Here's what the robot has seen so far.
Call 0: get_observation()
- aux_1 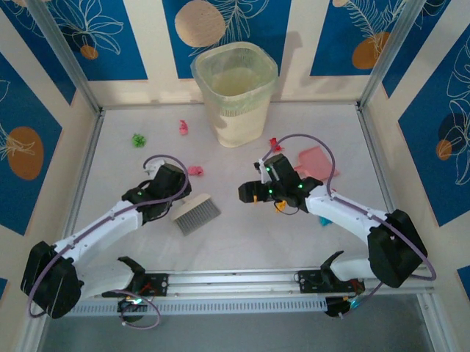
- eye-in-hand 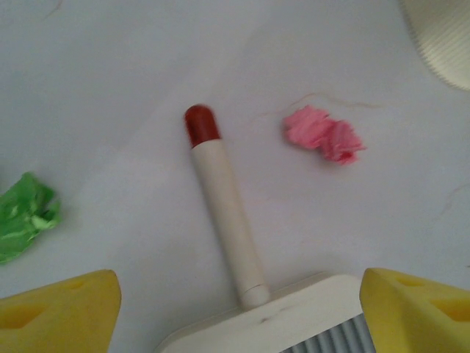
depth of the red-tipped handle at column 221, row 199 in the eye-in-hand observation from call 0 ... 8.0 inches
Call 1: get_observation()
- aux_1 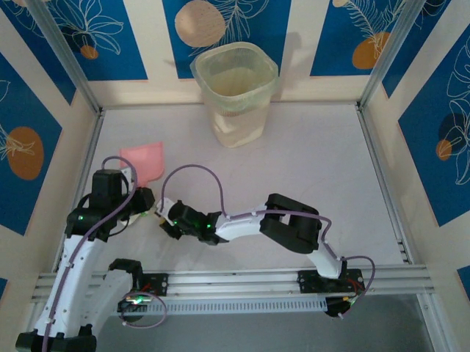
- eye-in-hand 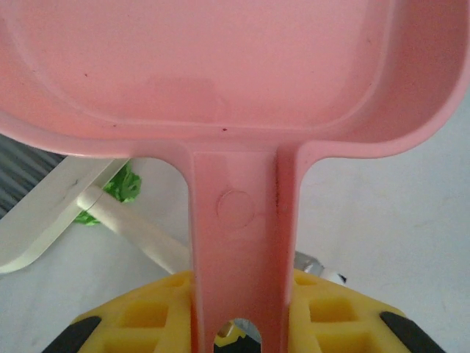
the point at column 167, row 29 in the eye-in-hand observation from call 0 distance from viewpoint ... 9.7 inches
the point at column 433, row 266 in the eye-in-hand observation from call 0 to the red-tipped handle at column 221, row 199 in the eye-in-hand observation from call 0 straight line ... 7.4 inches
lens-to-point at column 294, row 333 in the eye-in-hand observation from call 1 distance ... 2.5 inches
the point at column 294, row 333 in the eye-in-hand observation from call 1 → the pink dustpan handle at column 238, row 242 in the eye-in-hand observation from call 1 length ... 0.9 inches
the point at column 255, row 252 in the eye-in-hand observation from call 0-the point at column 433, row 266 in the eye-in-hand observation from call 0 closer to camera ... the point at column 255, row 252 in the eye-in-hand observation from call 0
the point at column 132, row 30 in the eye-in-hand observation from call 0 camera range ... 9.4 inches
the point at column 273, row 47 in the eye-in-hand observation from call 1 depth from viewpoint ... 3.8 inches
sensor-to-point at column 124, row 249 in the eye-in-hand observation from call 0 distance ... 7.7 inches
